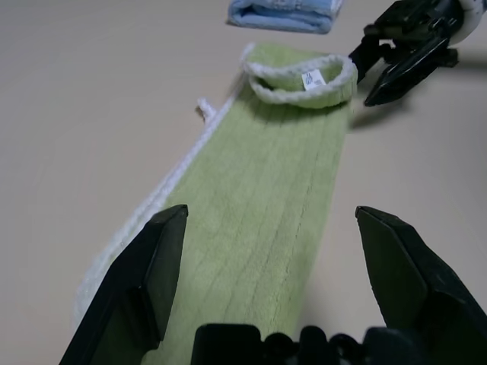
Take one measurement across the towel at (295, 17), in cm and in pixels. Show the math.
Real size ≈ 17.3 cm
Opposite edges: (228, 17), (335, 17)
Size in the image = 335 − 228 = 107 px
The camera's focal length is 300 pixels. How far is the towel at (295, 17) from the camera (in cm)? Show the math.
Distance = focal length × real size / size in the image = 300 × 17.3 / 107 = 48.5 cm
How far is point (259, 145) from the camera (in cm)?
27.6
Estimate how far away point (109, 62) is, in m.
0.42
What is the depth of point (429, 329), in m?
0.07
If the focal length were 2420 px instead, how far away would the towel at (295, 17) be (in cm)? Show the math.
Distance = focal length × real size / size in the image = 2420 × 17.3 / 107 = 391.3 cm
